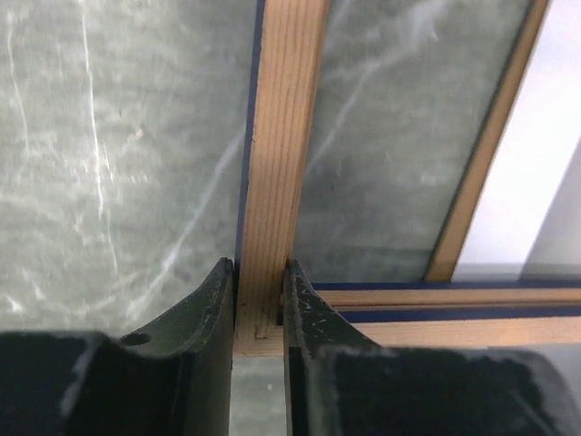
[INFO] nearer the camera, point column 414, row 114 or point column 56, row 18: Point column 56, row 18
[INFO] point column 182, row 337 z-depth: 7.5 cm
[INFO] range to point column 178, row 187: 15.0 cm
